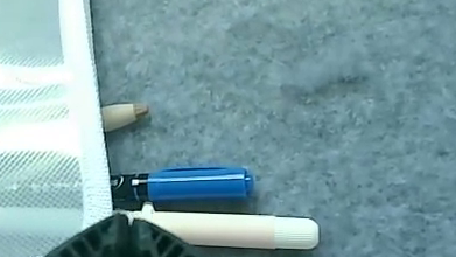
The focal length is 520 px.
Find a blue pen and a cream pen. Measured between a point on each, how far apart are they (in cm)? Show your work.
Blue pen: at (189, 185), depth: about 20.2 cm
Cream pen: at (230, 231), depth: about 19.3 cm
Gap across the image: about 2.2 cm
Depth gap = 20.2 - 19.3 = 0.9 cm
Straight-line distance = sqrt(gap across the image^2 + depth gap^2) = sqrt(2.2^2 + 0.9^2) = 2.4 cm
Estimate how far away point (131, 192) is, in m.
0.21
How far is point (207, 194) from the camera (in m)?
0.20
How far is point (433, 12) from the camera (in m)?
0.22
